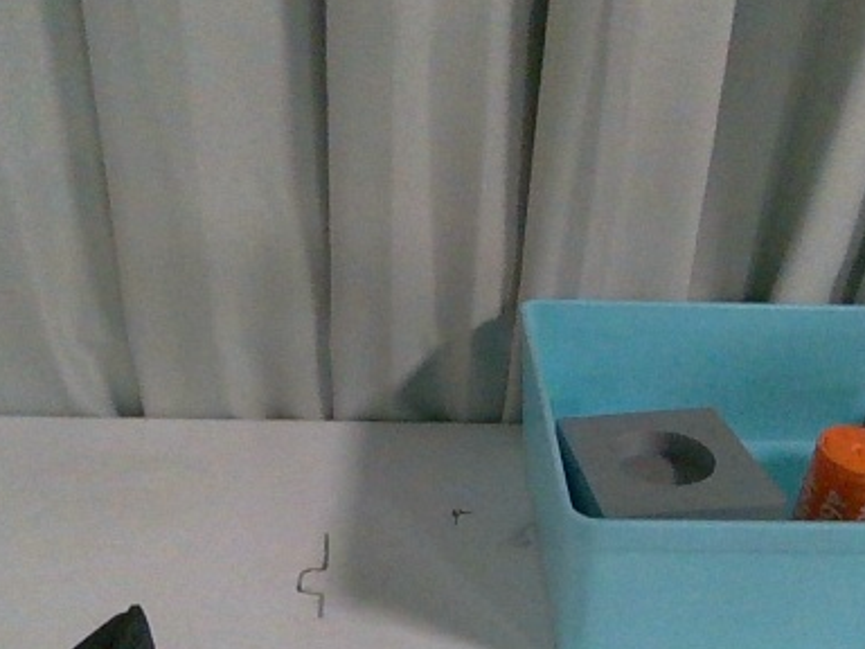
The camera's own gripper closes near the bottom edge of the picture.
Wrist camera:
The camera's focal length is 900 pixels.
you're the gripper. is the orange cylinder less than 20 cm from your fingertips? Answer in JSON. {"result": false}
if the hand moves 20 cm straight ahead, does it still fall short of the blue box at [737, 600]
Answer in JSON. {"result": true}
Should the jaws be shifted right to match up with the blue box? Answer in JSON. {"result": true}
